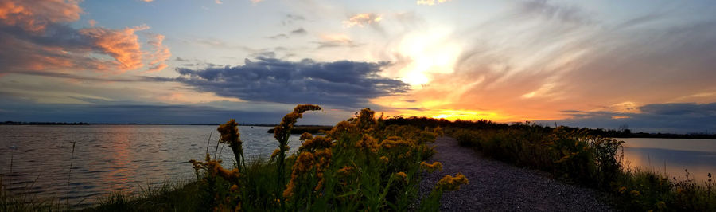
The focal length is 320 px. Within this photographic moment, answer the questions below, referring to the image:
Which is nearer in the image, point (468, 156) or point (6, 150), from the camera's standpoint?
point (468, 156)

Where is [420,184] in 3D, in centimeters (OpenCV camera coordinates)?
(127, 160, 659)

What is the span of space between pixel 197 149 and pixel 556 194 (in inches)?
933

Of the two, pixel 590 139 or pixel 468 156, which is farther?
pixel 468 156

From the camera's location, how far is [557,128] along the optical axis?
8.05 meters

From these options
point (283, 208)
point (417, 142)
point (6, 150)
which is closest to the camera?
point (283, 208)

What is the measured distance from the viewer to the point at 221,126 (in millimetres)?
1589

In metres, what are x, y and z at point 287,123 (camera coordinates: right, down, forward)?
(-0.34, 0.08, 1.56)

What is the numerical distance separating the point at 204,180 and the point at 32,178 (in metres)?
14.7

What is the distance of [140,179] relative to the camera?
11797 millimetres

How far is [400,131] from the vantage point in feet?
32.6

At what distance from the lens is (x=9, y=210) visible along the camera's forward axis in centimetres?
510

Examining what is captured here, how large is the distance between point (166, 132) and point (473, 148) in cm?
7298

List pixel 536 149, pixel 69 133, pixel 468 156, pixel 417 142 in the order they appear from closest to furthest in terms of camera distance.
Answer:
pixel 417 142 < pixel 536 149 < pixel 468 156 < pixel 69 133

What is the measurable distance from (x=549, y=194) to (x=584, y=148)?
5.21 ft

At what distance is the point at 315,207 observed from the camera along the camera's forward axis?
76.2 inches

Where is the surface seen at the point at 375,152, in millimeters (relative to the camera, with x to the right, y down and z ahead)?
(170, 464, 3225)

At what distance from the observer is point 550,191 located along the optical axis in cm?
650

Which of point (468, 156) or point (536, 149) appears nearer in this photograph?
point (536, 149)

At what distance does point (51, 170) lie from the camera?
46.3 ft

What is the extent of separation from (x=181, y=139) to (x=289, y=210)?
41.7 meters

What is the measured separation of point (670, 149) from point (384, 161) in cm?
1541

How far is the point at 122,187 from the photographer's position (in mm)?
10430
